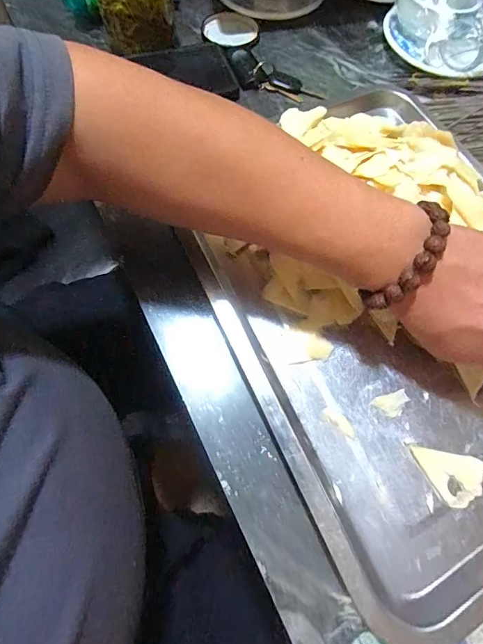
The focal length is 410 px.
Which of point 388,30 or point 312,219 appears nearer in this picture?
point 312,219

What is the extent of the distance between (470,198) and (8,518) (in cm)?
38.8

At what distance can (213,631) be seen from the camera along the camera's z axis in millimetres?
450

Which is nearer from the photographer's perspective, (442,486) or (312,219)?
(312,219)

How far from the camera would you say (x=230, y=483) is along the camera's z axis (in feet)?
1.002

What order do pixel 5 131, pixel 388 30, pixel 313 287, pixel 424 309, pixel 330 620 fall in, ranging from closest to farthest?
pixel 5 131, pixel 424 309, pixel 330 620, pixel 313 287, pixel 388 30

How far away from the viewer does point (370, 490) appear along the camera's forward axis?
0.298 meters

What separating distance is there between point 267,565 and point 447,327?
182 mm

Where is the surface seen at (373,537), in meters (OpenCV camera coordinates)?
(0.085, 0.127, 0.289)

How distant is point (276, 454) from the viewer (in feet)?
1.012

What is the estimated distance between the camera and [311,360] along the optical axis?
1.058 feet

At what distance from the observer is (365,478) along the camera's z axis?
0.986 feet

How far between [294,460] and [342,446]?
36 mm

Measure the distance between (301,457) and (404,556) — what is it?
82mm

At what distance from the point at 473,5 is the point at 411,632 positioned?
551 millimetres

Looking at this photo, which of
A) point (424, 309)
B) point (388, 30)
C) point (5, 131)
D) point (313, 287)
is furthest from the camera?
point (388, 30)

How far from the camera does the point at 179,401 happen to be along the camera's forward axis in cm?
43.4

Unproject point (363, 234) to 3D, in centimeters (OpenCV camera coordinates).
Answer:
(7.3, -5.4, 23.2)

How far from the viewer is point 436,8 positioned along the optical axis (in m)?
0.378

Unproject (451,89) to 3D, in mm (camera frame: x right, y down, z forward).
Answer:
(236, -260, 400)

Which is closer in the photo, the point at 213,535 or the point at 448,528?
the point at 448,528

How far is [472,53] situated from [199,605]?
63.1cm

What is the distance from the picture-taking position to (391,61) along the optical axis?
1.407ft
